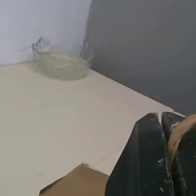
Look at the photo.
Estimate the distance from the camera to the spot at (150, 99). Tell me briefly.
Close to 77.8cm.
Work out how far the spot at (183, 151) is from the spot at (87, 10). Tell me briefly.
About 92.5cm.
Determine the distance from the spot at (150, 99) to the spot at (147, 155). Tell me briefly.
Best guess: 72.5cm.
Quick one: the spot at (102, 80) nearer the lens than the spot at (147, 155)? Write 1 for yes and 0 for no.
0
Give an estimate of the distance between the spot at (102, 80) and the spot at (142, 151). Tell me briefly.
Roughly 76.5cm in a straight line.
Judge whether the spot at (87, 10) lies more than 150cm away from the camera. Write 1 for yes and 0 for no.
0
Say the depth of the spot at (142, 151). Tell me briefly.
6.7cm.
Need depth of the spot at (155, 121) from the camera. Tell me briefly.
8.1cm from the camera.
